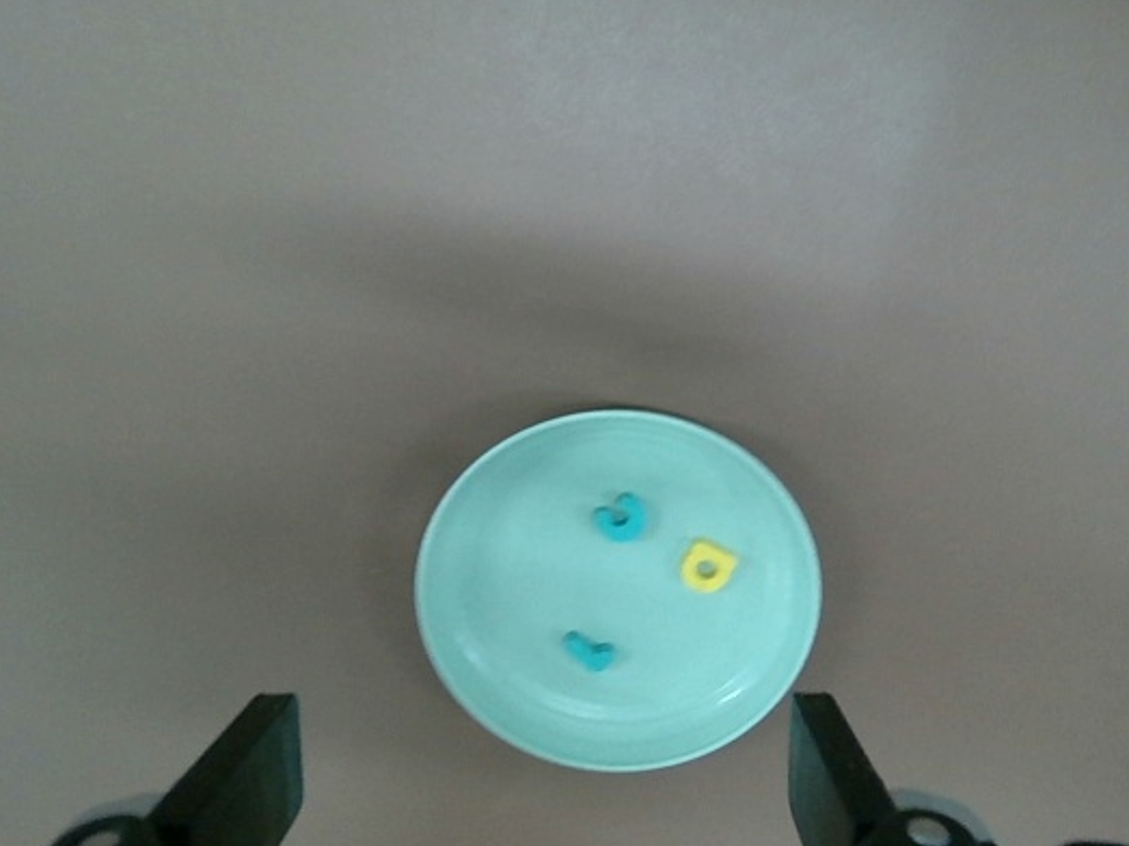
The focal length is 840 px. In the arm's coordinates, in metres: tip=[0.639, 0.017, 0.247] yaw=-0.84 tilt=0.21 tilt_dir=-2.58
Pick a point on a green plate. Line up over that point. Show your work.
Green plate: pixel (508, 562)
Going straight down, the gripper lands at: (596, 372)
Error right in the picture ~ -0.046 m
Error up in the picture ~ -0.097 m
Picture right, in the arm's axes = (cos(yaw), sin(yaw)) = (cos(-0.84), sin(-0.84)) = (0.667, -0.745)
Picture up, in the arm's axes = (-sin(yaw), cos(yaw)) = (0.745, 0.667)
Move = error right * picture right + error up * picture up = -0.046 * (0.667, -0.745) + (-0.097) * (0.745, 0.667) = (-0.103, -0.030) m
New position = tip + move = (0.639, 0.017) + (-0.103, -0.030) = (0.536, -0.013) m
Distance to move = sqrt((-0.103)**2 + (-0.030)**2) = 0.107 m
Lined up to begin with (within 0.02 m)? 0.107 >= 0.02, so no
